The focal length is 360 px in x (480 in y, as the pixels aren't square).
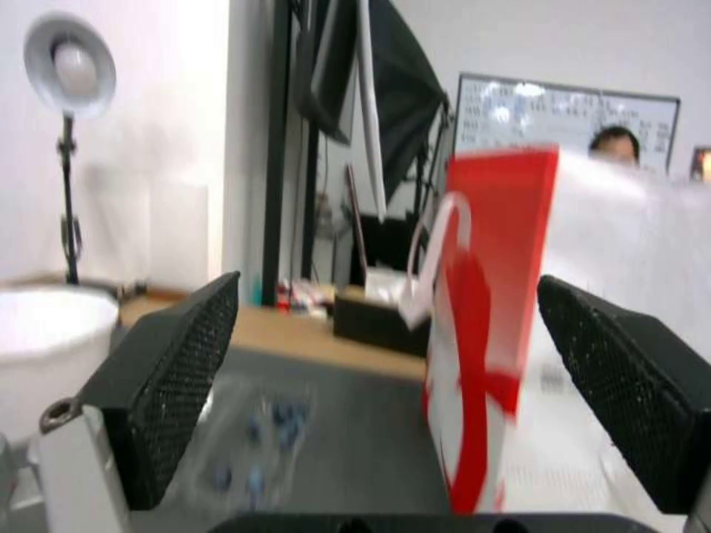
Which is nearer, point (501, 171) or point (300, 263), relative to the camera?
point (501, 171)

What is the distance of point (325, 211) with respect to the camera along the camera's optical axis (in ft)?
6.697

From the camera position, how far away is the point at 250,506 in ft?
1.211

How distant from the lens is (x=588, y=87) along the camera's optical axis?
2414 millimetres

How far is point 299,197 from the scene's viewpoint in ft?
4.682

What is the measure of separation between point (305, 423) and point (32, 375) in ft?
1.037

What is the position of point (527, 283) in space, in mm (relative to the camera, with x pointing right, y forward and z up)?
(128, 267, -9)

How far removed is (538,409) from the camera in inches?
10.90

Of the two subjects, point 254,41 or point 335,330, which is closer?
point 335,330

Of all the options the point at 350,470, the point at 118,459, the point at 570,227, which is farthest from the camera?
the point at 350,470

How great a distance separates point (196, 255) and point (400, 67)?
3.095 ft

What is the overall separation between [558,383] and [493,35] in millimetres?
2701

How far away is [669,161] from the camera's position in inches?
93.86

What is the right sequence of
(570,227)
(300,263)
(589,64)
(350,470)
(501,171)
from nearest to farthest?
1. (570,227)
2. (501,171)
3. (350,470)
4. (300,263)
5. (589,64)

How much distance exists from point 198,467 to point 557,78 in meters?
2.810

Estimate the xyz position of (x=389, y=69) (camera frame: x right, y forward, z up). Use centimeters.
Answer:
(12.7, 136.9, 56.7)

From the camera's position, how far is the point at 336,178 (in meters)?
2.901

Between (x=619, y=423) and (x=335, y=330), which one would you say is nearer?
(x=619, y=423)

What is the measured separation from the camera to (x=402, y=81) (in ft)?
4.600

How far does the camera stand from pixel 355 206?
2741mm

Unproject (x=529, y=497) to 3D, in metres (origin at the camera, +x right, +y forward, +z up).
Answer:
(0.139, 0.285, -0.137)

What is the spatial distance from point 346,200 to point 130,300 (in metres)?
2.138

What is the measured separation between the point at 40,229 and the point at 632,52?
3.163m
